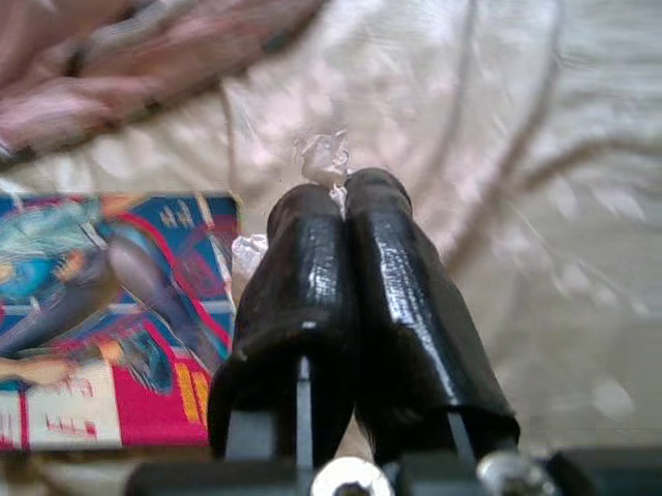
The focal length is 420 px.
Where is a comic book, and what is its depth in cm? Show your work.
Location: (118, 310)
Endpoints: (118, 194), (118, 446)
Span in pixels = 446 - 194 = 252 px
Actual span ≈ 14.1 cm
Distance from the camera = focal length × actual span / span in pixels = 420 × 14.1 / 252 = 23.5 cm
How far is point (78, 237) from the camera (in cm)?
23.8
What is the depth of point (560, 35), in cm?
37.4
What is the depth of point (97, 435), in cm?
19.6
